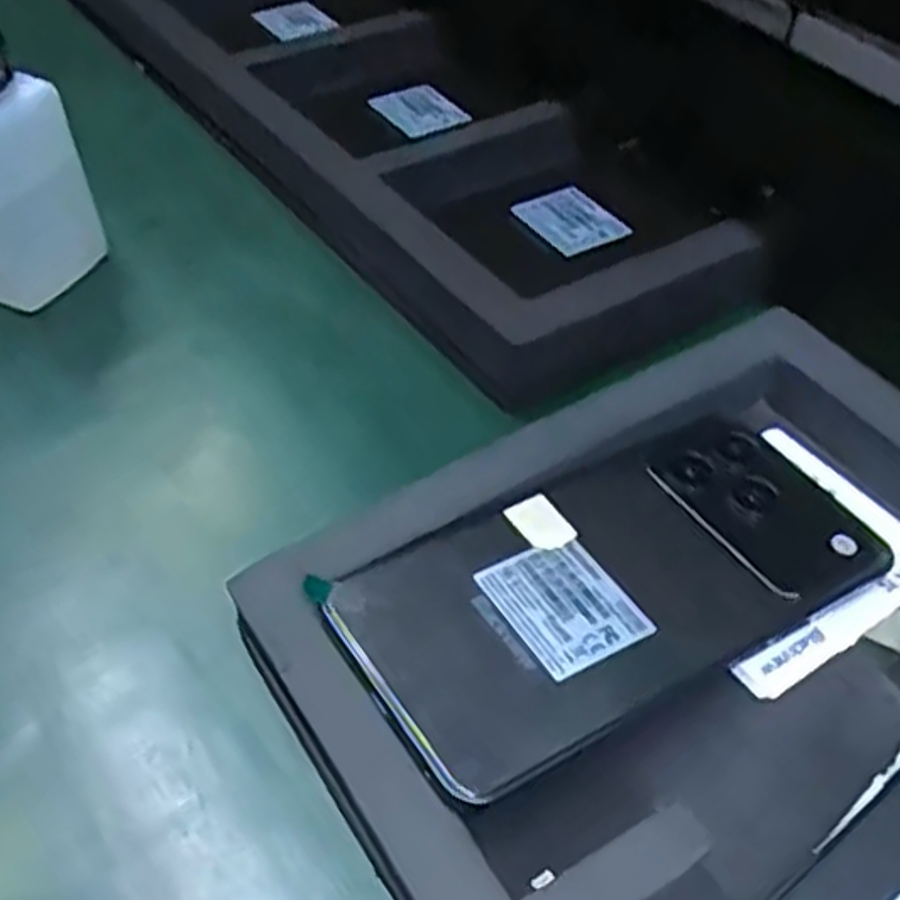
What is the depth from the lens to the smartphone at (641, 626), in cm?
27.9
